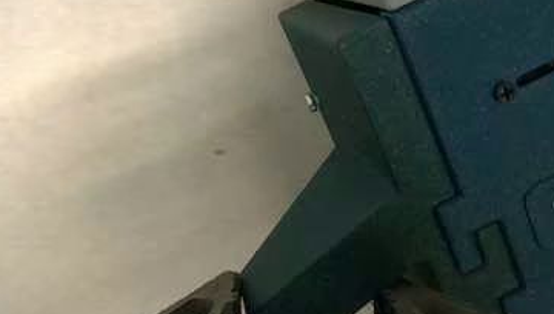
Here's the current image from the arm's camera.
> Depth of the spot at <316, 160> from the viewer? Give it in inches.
8.3 in
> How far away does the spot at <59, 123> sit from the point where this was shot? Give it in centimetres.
19.8 cm
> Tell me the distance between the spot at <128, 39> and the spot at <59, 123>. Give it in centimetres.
3.3 cm
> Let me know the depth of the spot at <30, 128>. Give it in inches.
7.7 in
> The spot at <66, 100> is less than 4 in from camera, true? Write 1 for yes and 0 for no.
0
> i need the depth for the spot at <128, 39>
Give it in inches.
7.6 in
